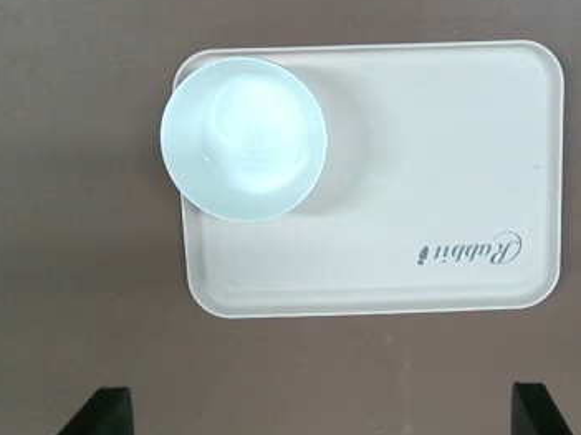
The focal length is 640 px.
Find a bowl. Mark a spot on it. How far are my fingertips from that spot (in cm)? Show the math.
Where the fingertips would meet: pixel (325, 396), depth ≈ 16.4 cm
Bowl: pixel (245, 134), depth ≈ 49.8 cm
Ahead = object depth − fingertip depth = 49.8 − 16.4 = 33.4 cm
Right of the fingertips ≈ -8.3 cm
Down from the fingertips ≈ -7.7 cm
Total distance = √(ahead² + right² + down²) = √(33.4² + (-8.3)² + (-7.7)²) = 35.3 cm
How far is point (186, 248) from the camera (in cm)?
52.3
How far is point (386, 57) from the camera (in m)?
0.504
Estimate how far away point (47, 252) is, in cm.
52.8
